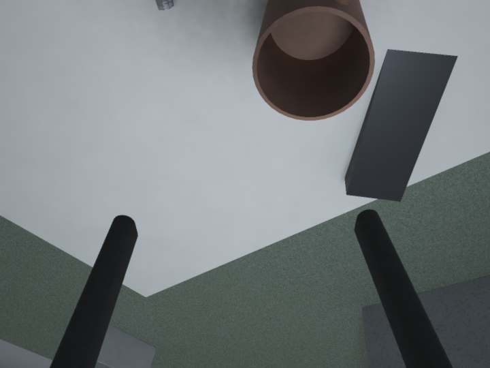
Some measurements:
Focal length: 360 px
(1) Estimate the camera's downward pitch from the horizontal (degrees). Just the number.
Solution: 45
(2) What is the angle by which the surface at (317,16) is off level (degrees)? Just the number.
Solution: 0
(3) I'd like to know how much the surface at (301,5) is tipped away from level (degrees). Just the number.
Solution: 89
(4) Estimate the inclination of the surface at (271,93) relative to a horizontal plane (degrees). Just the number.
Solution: 90
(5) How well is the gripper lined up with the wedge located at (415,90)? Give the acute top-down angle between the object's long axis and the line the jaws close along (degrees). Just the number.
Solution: 86
